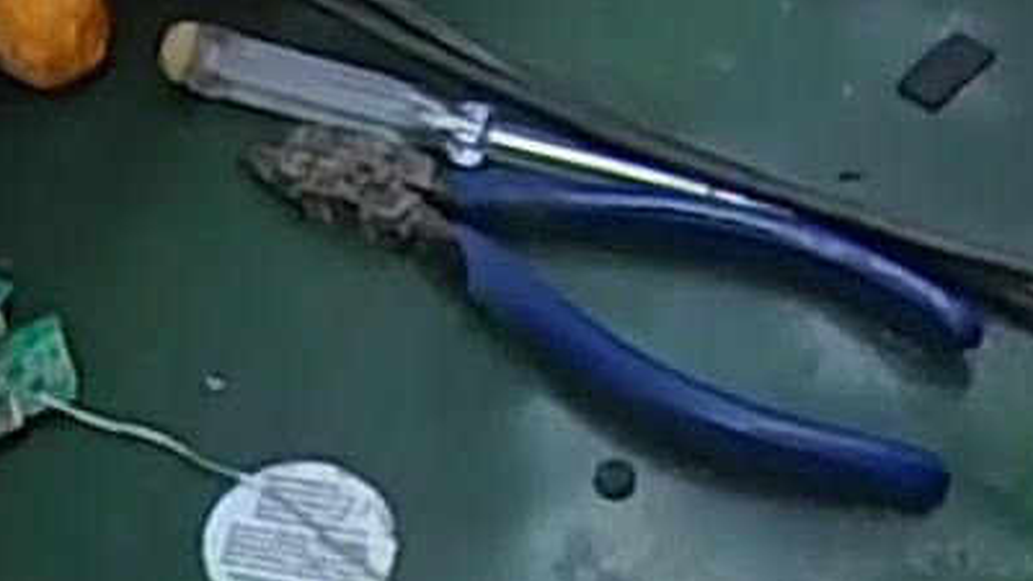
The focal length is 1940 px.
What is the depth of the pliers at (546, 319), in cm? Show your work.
Opposite edges: (255, 175), (981, 329)
Physical size parallel to the image plane ≈ 14.9 cm
Size in pixels = √((981 - 255)² + (329 - 175)²) = 742 px
Depth = focal length · physical size / size in pixels = 1940 · 14.9 / 742 = 39.0 cm
